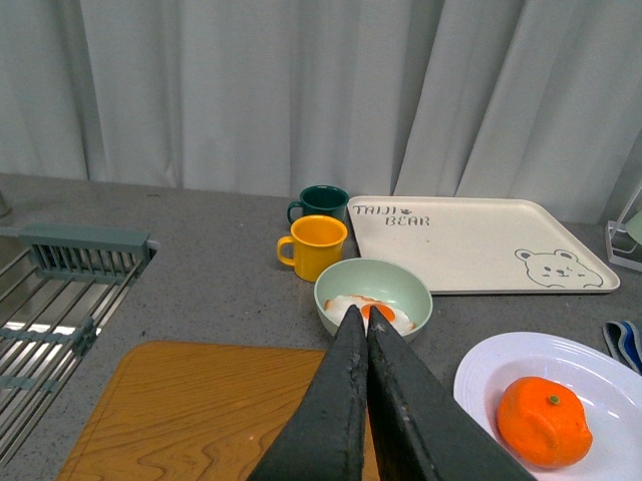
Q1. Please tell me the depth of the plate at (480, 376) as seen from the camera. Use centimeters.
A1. 40.5 cm

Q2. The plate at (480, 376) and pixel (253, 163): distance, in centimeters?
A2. 53.1 cm

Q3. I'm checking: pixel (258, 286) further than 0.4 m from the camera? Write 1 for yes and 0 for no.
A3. 1

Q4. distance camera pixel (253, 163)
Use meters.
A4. 0.747 m

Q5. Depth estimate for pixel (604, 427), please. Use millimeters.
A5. 383 mm

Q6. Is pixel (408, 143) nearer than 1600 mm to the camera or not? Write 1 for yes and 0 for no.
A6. 1

